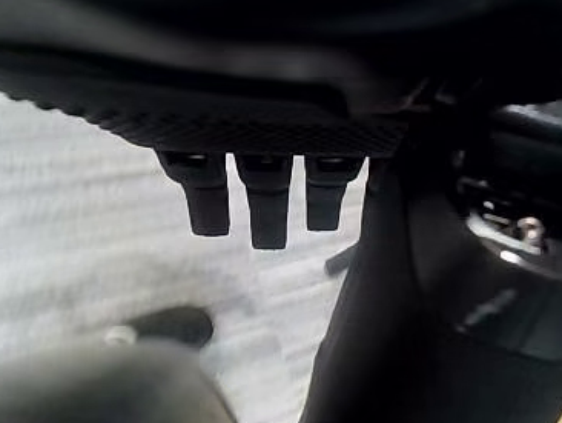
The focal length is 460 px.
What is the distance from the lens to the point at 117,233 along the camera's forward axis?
556 millimetres

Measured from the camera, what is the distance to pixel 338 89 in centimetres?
5.9

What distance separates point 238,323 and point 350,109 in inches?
20.86

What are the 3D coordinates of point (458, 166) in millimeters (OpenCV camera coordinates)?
(24, -6, 61)

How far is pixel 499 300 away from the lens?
5.2 cm

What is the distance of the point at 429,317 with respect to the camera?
5.6 centimetres

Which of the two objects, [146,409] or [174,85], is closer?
[174,85]

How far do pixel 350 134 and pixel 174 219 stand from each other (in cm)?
51.7

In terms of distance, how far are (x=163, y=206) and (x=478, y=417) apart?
54.0 cm

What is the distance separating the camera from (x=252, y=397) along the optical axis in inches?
21.75

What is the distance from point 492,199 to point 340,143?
28 mm

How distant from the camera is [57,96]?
67 millimetres

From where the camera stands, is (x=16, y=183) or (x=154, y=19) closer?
(x=154, y=19)

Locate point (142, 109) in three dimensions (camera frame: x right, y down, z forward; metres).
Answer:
(-0.020, -0.014, 0.071)

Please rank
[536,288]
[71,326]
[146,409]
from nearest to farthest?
[536,288] < [146,409] < [71,326]

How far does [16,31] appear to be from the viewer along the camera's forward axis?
0.185ft

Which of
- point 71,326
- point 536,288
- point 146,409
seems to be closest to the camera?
point 536,288

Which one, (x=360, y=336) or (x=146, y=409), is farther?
(x=146, y=409)

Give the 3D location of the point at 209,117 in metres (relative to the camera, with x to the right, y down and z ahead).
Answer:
(-0.010, -0.014, 0.072)

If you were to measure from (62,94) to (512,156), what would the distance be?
0.061 m

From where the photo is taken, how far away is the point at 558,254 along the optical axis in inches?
2.14

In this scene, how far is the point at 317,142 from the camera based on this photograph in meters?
0.079
